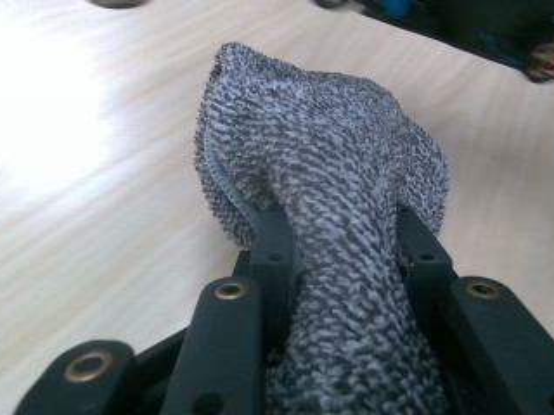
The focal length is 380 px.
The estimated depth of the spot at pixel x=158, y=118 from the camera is 22.1 centimeters.
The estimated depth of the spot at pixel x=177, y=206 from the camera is 18.4 centimeters.
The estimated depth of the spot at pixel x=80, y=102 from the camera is 22.3 centimeters.
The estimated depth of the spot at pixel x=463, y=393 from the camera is 5.8 centimeters.
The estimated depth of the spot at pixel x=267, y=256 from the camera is 6.8 centimeters.
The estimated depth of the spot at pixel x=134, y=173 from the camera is 19.4 centimeters.
